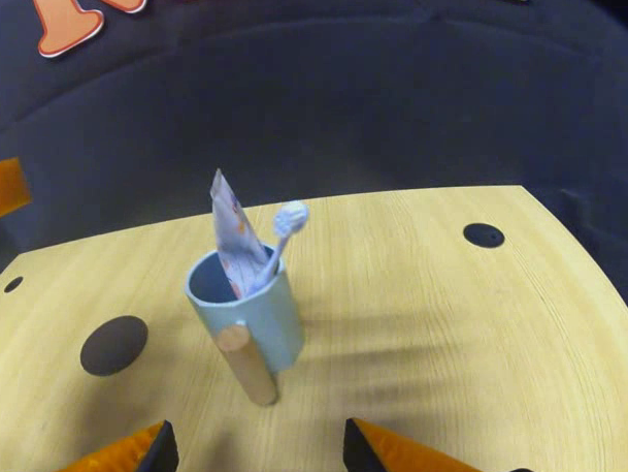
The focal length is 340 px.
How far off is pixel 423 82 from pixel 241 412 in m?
0.47

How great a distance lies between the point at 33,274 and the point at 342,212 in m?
0.60

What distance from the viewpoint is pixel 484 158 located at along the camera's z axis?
449 mm

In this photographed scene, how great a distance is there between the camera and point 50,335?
1.085 ft

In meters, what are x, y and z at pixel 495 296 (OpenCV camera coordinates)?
(0.189, 0.060, 0.297)

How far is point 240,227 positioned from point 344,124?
0.28 m

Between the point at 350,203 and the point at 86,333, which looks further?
the point at 350,203

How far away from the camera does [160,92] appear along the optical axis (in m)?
0.37

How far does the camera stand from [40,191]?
1.504 feet

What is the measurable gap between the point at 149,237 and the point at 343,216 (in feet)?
1.04

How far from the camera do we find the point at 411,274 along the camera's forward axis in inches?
13.49

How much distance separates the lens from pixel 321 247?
0.40 metres

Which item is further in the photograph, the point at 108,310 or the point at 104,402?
the point at 108,310

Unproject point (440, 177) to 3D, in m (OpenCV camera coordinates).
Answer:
(0.196, -0.106, 0.477)

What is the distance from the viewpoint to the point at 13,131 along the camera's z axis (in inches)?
14.29

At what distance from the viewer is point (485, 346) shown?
0.823 ft

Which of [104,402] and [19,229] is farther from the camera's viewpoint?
[19,229]

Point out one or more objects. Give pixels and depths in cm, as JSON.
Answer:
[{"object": "toothbrush", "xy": [282, 236], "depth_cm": 17.8}, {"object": "toothpaste", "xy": [233, 238], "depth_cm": 22.6}, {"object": "dark round coaster", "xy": [112, 345], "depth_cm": 30.6}, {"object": "desk", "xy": [465, 341], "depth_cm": 25.9}, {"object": "cup", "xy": [254, 315], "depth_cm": 21.5}]
